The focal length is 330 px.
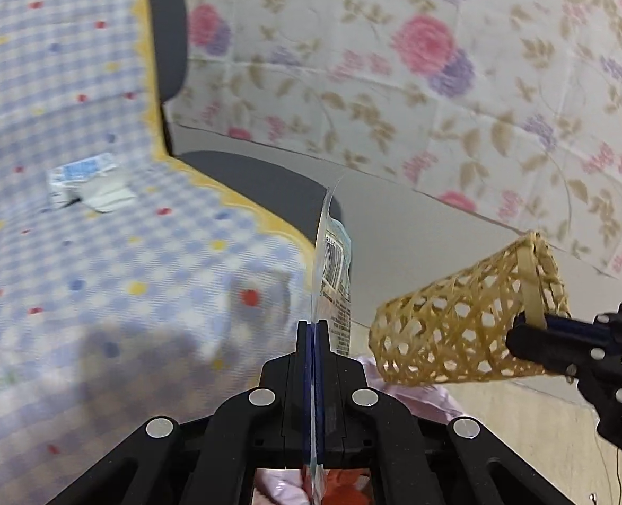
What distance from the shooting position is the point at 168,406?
0.210 m

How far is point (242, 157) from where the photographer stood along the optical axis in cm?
48.5

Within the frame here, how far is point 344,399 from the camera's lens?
82 millimetres

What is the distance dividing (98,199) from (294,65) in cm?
44.6

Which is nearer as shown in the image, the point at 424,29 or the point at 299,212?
the point at 299,212

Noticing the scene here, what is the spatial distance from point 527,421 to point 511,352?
0.781m

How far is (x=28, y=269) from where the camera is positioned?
0.767 ft

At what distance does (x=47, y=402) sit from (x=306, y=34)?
2.201 ft

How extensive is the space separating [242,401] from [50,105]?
0.495 meters

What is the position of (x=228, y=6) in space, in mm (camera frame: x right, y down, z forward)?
(-180, -541, 552)

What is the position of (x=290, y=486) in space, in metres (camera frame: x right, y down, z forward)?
(-0.022, 0.263, 0.298)

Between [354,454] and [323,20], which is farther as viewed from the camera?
[323,20]

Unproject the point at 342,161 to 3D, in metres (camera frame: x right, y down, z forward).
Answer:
(0.065, -0.185, 0.644)

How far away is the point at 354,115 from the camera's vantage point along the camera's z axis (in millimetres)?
582

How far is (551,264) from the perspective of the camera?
134 mm

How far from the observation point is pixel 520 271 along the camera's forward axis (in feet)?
0.459

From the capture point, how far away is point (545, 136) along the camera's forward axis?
43.3 centimetres

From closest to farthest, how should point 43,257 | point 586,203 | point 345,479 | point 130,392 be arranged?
1. point 130,392
2. point 43,257
3. point 345,479
4. point 586,203

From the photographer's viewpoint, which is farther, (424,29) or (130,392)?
(424,29)

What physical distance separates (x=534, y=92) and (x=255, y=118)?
1.870 feet

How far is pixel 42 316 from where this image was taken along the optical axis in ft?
0.627

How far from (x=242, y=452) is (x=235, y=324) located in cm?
19.9

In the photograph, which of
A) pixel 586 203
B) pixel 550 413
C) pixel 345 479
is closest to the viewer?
pixel 345 479
